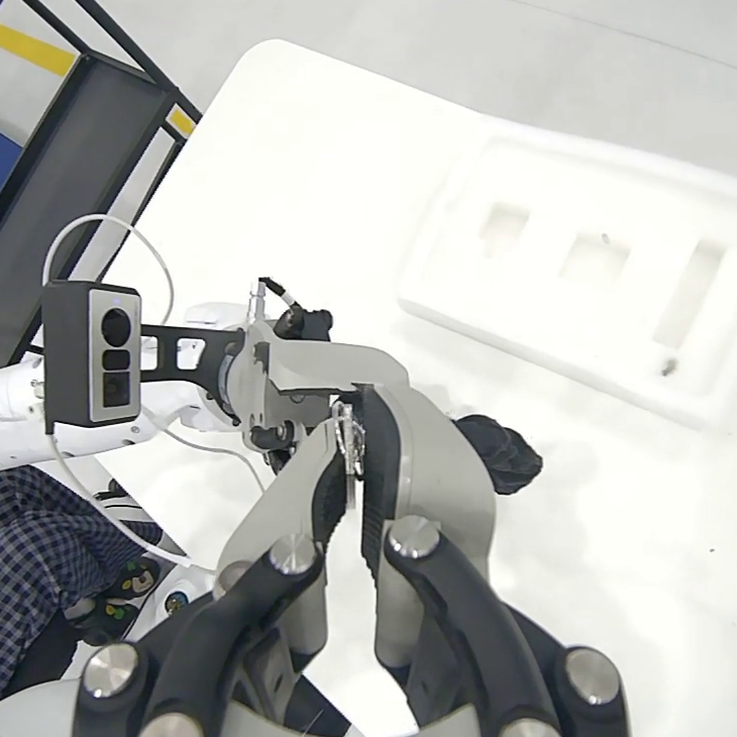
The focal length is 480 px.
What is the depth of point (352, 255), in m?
0.54
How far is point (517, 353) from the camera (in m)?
0.46
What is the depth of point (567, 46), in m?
1.08
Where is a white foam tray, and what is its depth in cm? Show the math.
Pixel: (624, 272)
Endpoints: (554, 371), (643, 153)
Size in pixels = sqrt((643 - 554)^2 + (371 - 153)^2) = 235 px
True size: about 21.4 cm
Depth = focal length * true size / size in pixels = 480 * 21.4 / 235 = 43.7 cm
